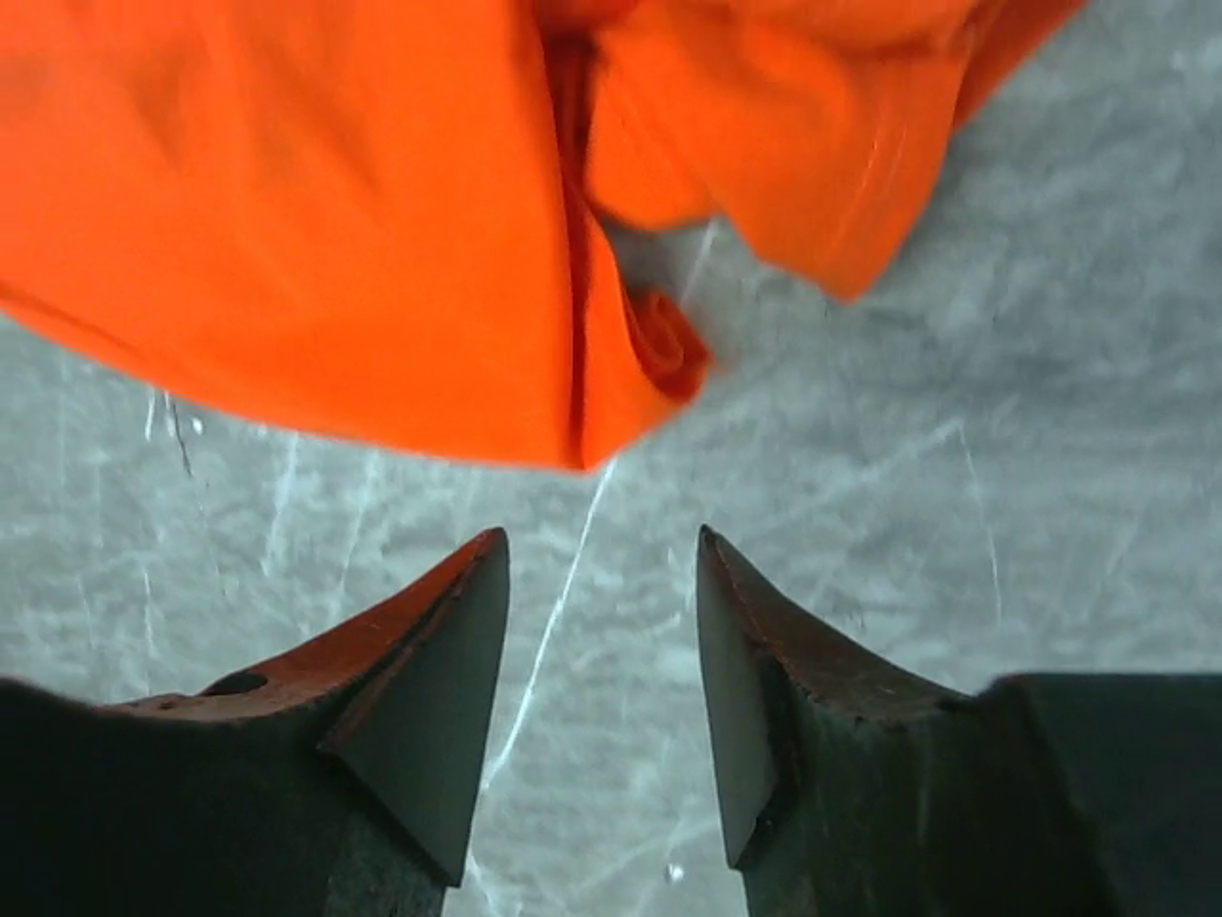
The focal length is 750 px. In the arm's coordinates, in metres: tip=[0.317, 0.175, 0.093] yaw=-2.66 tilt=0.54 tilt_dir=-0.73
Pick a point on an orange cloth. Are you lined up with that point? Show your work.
Orange cloth: at (308, 214)
Where the gripper would land: (668, 418)
Offset right in the picture ≈ -0.098 m
Offset up in the picture ≈ 0.058 m
Picture right, in the arm's axes = (cos(yaw), sin(yaw)) = (cos(-2.66), sin(-2.66)) = (-0.886, -0.463)
Picture up, in the arm's axes = (-sin(yaw), cos(yaw)) = (0.463, -0.886)
Move = offset right * picture right + offset up * picture up = -0.098 * (-0.886, -0.463) + 0.058 * (0.463, -0.886) = (0.114, -0.006) m
New position = tip + move = (0.317, 0.175) + (0.114, -0.006) = (0.431, 0.169) m
Length of the move = sqrt(0.114^2 + (-0.006)^2) = 0.114 m
Lined up (within 0.02 m)? 0.114 >= 0.02, so no
